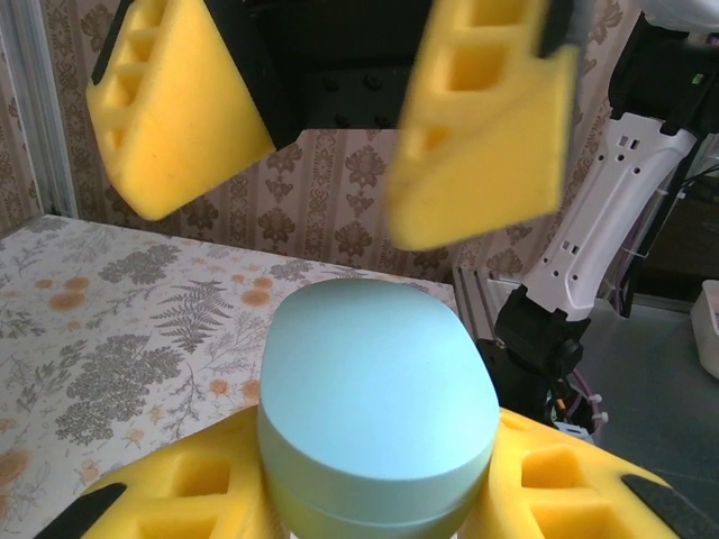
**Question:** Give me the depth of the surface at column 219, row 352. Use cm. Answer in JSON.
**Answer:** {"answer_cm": 52.8}

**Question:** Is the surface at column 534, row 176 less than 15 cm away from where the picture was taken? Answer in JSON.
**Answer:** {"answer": true}

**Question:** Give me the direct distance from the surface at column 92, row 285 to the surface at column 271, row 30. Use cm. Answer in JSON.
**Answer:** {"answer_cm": 57.6}

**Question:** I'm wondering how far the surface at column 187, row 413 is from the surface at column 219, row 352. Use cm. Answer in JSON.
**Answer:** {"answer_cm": 9.7}

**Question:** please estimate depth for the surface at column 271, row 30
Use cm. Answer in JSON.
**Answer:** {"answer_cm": 14.3}

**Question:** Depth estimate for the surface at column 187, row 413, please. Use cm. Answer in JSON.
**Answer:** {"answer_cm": 44.4}

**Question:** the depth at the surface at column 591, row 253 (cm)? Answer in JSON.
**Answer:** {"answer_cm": 40.8}

